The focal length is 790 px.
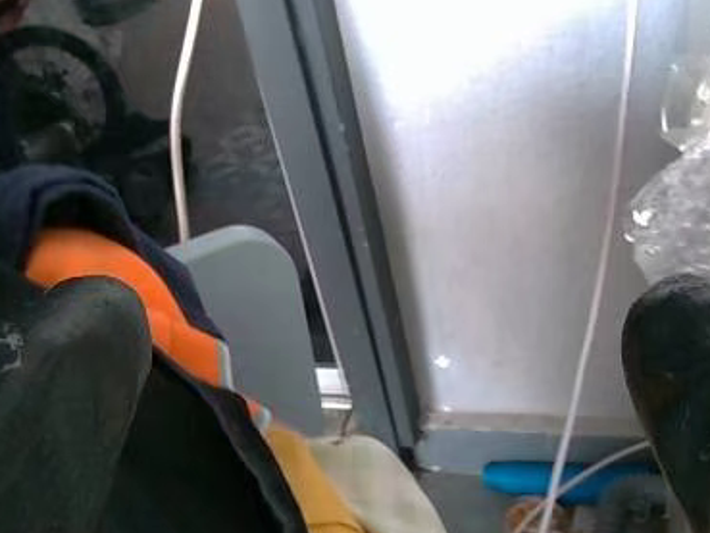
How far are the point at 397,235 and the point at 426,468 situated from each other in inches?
14.86

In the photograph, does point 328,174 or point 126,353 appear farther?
point 328,174

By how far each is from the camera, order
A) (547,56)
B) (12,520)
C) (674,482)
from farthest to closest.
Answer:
(547,56) > (674,482) > (12,520)

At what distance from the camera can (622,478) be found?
1.004 meters

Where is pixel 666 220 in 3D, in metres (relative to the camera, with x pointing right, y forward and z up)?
(0.094, 0.238, 0.014)

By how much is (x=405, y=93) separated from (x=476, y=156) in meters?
0.101

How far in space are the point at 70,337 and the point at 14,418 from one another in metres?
0.012

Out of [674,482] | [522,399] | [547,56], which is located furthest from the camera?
[522,399]

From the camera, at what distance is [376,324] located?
93.7 cm

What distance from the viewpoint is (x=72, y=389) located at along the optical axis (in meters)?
0.076

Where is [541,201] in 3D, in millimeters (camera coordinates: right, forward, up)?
(199, 844, 69)

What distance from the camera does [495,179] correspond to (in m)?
0.846

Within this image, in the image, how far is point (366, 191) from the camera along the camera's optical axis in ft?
2.839

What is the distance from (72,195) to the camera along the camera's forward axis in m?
0.248

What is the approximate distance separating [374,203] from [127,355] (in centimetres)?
79.6

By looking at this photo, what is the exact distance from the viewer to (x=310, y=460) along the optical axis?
337 mm

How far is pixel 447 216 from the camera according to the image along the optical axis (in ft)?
2.909

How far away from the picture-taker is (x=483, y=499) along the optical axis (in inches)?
42.04

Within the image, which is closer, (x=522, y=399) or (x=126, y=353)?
(x=126, y=353)

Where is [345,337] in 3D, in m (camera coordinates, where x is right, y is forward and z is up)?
(-0.011, 0.971, -0.089)

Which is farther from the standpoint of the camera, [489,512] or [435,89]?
[489,512]

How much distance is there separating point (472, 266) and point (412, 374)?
0.186 metres
